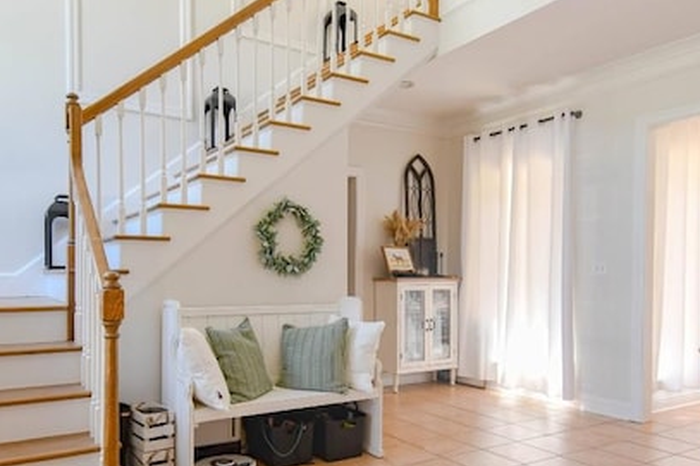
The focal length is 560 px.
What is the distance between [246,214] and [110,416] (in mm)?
1770

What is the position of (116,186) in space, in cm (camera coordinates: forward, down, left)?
(404, -33, 170)

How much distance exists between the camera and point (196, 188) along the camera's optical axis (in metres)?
3.50

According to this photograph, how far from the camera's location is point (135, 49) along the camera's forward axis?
169 inches

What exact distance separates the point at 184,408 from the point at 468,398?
300 centimetres

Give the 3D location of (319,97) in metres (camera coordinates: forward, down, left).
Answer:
(3.96, -0.92, 0.22)

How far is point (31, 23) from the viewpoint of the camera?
3941 mm

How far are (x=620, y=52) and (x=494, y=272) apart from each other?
83.6 inches

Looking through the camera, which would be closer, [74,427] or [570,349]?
[74,427]

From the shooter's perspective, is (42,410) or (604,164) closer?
(42,410)

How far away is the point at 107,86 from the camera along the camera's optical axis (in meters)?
4.16

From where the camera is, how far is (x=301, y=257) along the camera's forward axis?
12.9ft

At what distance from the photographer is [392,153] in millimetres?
5868

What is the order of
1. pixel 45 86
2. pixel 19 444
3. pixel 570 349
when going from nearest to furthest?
pixel 19 444 < pixel 45 86 < pixel 570 349

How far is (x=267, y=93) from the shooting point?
461 cm

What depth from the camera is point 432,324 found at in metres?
5.42

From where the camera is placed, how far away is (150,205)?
12.0 ft

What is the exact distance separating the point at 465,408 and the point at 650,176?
2337mm

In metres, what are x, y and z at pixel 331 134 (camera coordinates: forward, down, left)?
(4.00, -0.67, 0.14)

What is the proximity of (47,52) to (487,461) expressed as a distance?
4.04m

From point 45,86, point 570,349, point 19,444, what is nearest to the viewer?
point 19,444

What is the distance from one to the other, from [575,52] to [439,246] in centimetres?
242

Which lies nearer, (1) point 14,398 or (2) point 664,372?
(1) point 14,398
